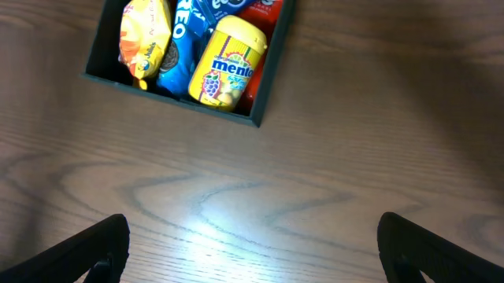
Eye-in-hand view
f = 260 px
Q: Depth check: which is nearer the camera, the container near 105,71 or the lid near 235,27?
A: lid
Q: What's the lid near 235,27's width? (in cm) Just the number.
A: 2.0
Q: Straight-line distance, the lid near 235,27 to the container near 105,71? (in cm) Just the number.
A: 16.7
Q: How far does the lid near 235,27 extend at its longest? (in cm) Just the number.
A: 5.1
